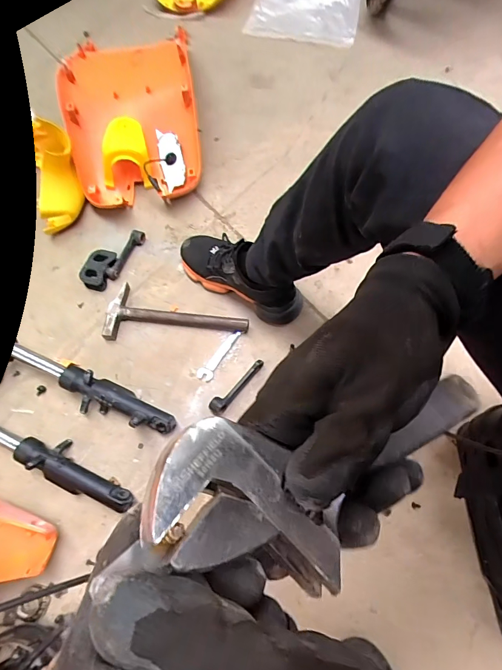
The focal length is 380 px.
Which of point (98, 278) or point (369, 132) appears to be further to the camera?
point (98, 278)

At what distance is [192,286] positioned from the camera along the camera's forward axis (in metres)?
0.792

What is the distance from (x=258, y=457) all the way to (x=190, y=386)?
561mm

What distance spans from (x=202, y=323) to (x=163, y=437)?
222 mm

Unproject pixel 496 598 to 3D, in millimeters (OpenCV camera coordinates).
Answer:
(333, 358, 520)

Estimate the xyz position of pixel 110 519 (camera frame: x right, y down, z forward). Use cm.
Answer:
(-22.6, 29.6, 61.4)

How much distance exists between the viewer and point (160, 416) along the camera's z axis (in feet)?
2.141

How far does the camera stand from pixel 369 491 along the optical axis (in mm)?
172

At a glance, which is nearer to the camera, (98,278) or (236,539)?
(236,539)

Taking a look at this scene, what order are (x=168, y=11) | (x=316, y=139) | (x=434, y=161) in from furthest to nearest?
(x=168, y=11) > (x=316, y=139) > (x=434, y=161)

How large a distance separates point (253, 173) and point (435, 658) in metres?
0.949

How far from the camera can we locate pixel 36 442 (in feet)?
2.136

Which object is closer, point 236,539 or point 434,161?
point 236,539

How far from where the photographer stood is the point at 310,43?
3.812ft

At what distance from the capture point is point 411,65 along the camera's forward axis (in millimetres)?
1102

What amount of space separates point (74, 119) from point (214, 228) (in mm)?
430

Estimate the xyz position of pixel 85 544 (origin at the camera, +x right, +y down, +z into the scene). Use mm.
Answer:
(-261, 331, 605)

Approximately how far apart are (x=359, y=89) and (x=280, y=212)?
739 millimetres

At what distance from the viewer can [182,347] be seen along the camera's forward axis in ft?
2.428

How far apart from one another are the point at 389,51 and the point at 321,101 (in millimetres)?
328

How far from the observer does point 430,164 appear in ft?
0.978

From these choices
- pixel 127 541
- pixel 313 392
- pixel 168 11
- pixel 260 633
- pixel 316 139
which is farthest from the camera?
pixel 168 11

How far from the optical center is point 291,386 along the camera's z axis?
16.6 centimetres
